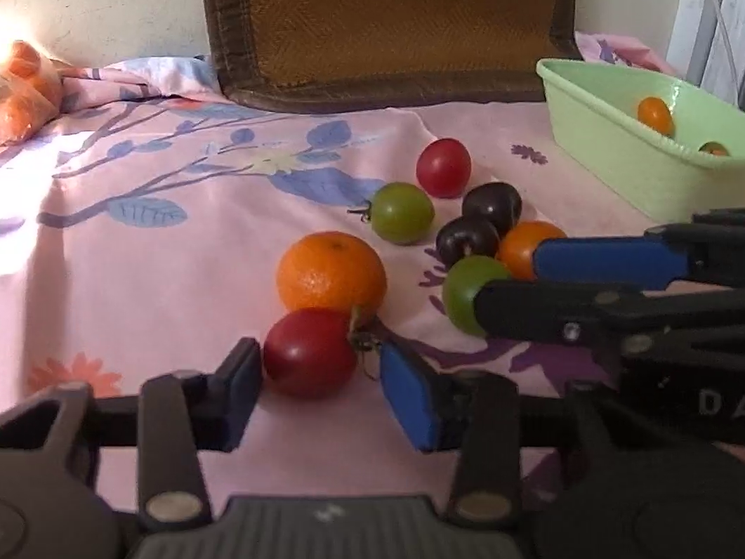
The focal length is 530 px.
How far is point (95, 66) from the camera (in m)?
0.40
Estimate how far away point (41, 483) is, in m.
0.06
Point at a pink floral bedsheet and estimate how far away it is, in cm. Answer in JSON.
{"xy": [111, 254], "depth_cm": 21.1}
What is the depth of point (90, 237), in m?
0.22
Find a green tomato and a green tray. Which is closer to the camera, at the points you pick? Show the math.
Green tomato: at (470, 273), depth ≈ 17.9 cm
Green tray: at (673, 181), depth ≈ 23.9 cm
Depths: 17.9 < 23.9
Answer: green tomato
